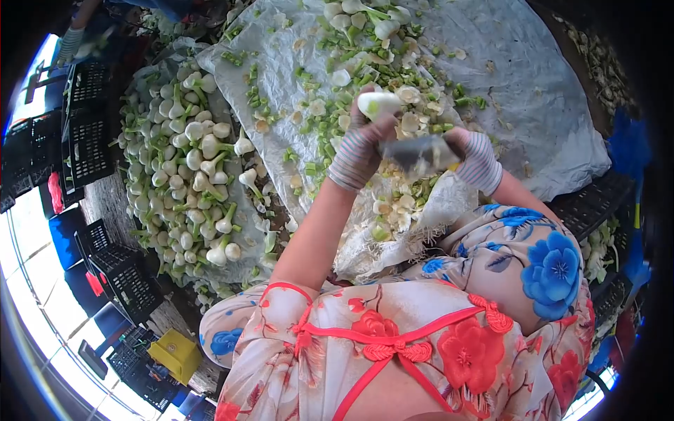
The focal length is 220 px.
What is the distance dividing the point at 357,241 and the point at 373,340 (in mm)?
360

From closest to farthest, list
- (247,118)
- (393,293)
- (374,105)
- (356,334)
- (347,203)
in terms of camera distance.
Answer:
(356,334) < (393,293) < (374,105) < (347,203) < (247,118)

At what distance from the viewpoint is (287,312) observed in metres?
0.24

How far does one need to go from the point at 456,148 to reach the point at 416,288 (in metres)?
0.20

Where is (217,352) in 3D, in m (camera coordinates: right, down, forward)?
(-0.180, 0.222, 0.264)

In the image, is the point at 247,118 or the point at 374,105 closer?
the point at 374,105

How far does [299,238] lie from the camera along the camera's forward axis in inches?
12.28

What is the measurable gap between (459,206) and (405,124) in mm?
210

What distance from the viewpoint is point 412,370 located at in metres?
0.14

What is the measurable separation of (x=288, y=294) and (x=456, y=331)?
206mm

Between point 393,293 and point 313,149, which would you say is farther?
point 313,149

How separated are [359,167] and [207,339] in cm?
35.7

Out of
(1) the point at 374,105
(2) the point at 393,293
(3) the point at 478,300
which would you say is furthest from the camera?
(1) the point at 374,105

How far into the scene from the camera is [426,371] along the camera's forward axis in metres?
0.13

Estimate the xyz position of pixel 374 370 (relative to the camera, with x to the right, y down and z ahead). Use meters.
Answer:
(0.041, 0.137, 0.151)

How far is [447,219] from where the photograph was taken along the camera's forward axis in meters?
0.39

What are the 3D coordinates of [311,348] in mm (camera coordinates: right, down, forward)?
(-16, 130, 181)

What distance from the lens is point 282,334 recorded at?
208 millimetres

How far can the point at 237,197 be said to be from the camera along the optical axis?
1.972 ft

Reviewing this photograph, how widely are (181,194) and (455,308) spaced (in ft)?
2.24

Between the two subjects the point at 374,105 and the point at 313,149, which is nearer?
the point at 374,105

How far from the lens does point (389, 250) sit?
1.378ft

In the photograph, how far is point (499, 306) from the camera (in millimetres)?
135
